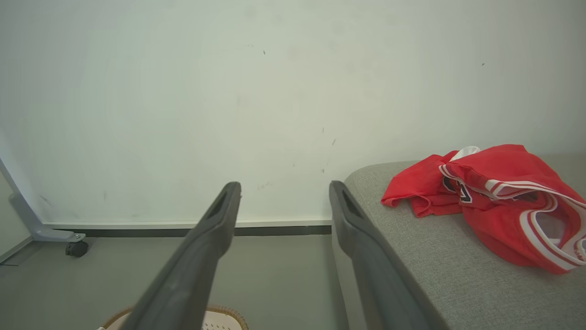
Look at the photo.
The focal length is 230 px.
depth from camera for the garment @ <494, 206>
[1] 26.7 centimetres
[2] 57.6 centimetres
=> [1]
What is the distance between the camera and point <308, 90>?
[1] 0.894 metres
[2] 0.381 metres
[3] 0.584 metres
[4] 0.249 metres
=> [3]
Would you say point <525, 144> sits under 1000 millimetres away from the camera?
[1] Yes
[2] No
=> [1]
